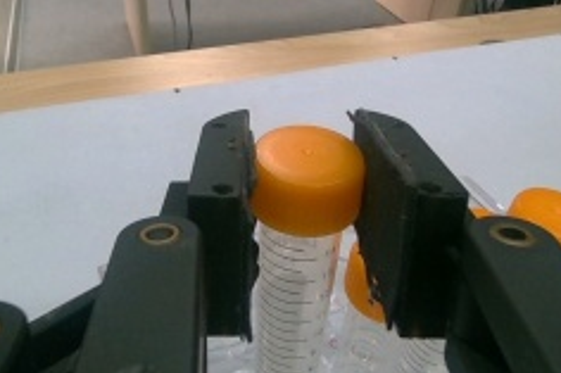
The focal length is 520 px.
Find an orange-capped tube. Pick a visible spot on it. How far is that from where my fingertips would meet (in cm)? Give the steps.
Where the fingertips would meet: pixel (292, 180), depth: about 11.4 cm
Orange-capped tube: pixel (307, 176), depth: about 9.5 cm
Forward = object depth - fingertip depth = 9.5 - 11.4 = -1.9 cm
Right of the fingertips: about 0.1 cm
Down from the fingertips: about -0.2 cm
Distance = sqrt(forward^2 + right^2 + down^2) = sqrt((-1.9)^2 + 0.1^2 + (-0.2)^2) = 1.9 cm
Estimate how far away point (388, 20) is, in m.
2.23
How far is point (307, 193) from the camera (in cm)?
9.4
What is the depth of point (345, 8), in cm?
230.6
